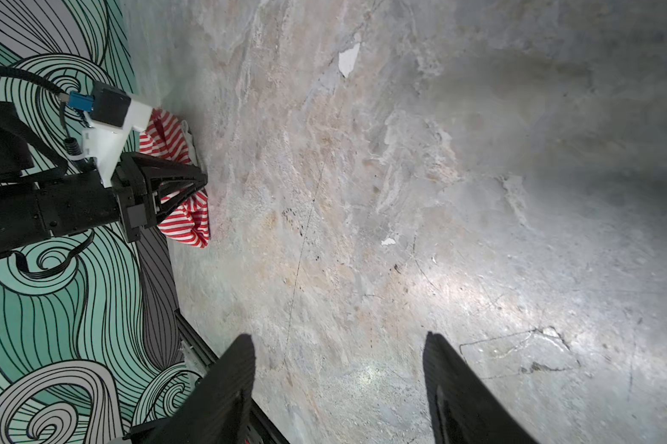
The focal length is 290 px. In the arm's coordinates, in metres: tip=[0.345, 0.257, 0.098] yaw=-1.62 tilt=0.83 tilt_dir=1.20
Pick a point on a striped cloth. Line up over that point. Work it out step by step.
Striped cloth: at (162, 141)
Spot straight below the gripper: (454, 257)
Gap right in the picture ≈ -0.370 m
Gap up in the picture ≈ 0.039 m
Picture right, in the arm's axes = (cos(yaw), sin(yaw)) = (cos(-1.62), sin(-1.62)) = (-0.049, -0.999)
Picture up, in the arm's axes = (-sin(yaw), cos(yaw)) = (0.999, -0.049)
Move = gap right × picture right + gap up × picture up = -0.370 × (-0.049, -0.999) + 0.039 × (0.999, -0.049) = (0.057, 0.368) m
Goal = tip + move = (0.345, 0.257) + (0.057, 0.368) = (0.402, 0.625) m
Distance to move = √(0.057² + 0.368²) = 0.372 m
Lined up before the move (within 0.02 m)? 0.372 ≥ 0.02, so no
